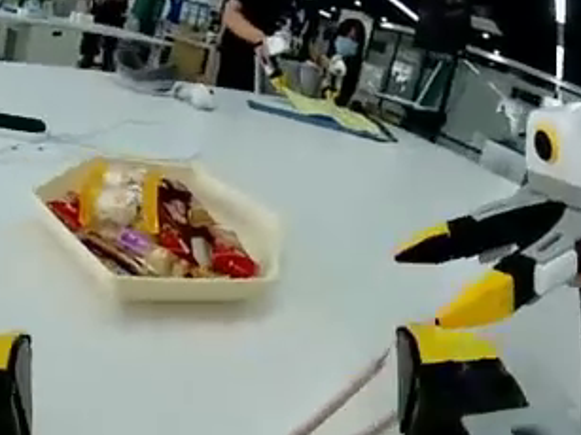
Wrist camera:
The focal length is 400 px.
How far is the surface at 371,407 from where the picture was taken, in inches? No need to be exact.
9
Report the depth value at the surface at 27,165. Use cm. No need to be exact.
35
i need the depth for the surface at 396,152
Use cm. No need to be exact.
116
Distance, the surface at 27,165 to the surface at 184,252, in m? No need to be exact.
0.21
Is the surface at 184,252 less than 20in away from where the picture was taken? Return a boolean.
true
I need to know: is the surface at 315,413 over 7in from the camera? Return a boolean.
true
